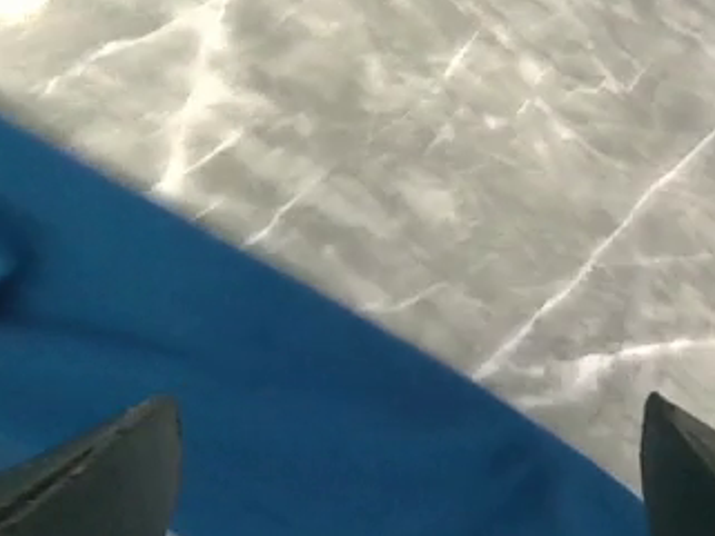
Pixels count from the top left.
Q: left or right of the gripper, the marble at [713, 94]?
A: Right.
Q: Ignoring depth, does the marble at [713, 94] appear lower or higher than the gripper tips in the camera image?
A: Higher.
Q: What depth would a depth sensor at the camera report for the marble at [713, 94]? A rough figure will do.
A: 277 millimetres.
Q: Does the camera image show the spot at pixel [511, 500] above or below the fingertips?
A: Below.
